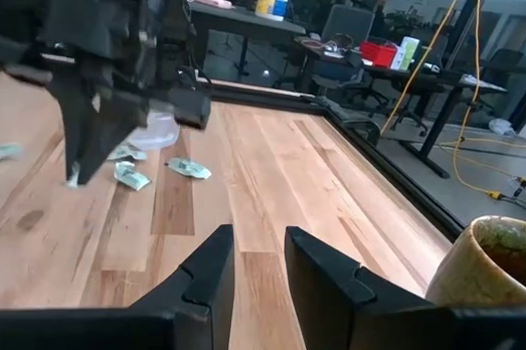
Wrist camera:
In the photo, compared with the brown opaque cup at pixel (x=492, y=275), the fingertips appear higher.
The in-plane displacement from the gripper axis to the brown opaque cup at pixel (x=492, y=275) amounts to 5.2 inches to the right and 2.2 inches down.
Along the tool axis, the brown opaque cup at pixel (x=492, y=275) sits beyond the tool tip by 2.1 inches.
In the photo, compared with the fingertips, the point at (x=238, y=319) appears lower.
